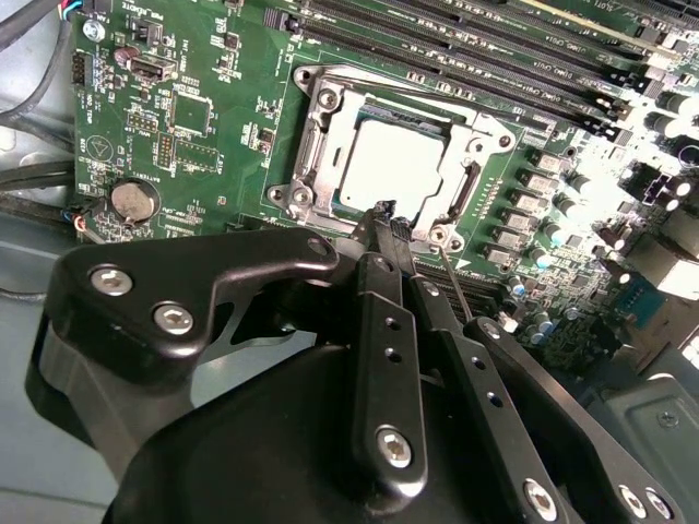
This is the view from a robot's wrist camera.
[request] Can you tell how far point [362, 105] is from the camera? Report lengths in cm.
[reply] 18.5 cm
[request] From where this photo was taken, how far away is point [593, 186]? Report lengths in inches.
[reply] 8.1 in
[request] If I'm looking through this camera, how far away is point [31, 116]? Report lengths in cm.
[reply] 20.8 cm
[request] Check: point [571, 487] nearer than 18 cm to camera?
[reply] yes
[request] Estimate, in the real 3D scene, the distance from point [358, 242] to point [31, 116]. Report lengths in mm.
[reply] 179 mm
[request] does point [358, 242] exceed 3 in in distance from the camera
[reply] yes
